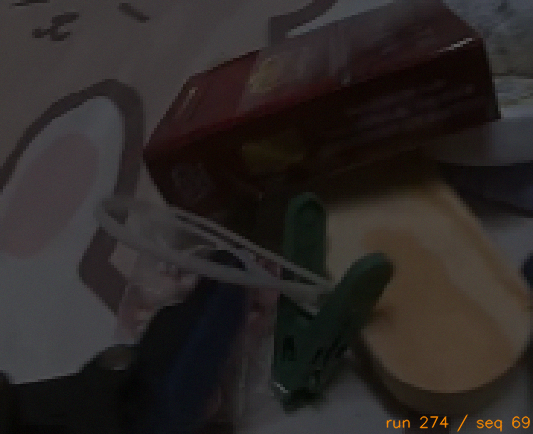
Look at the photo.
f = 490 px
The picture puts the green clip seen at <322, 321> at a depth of 10 cm.
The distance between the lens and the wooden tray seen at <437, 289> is 11 cm.
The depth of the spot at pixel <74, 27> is 26 cm.
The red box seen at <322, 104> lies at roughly 11 cm from the camera.
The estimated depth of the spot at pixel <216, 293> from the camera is 10 cm.
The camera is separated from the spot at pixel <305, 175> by 12 cm.
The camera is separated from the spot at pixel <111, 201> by 17 cm.
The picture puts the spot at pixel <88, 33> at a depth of 25 cm.
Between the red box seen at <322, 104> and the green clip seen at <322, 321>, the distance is 5 cm.
